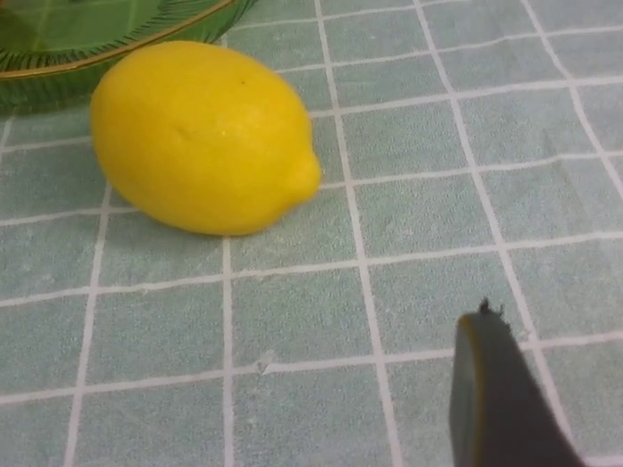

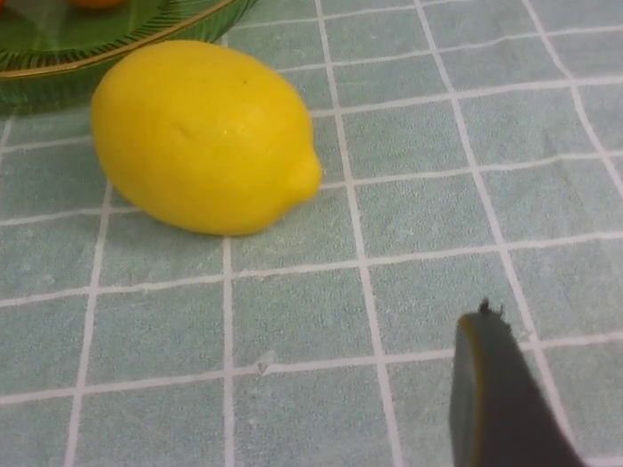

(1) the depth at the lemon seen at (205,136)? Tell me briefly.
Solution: Around 0.26 meters.
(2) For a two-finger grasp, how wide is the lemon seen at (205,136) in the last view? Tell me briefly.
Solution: Around 0.08 meters, I'd say.
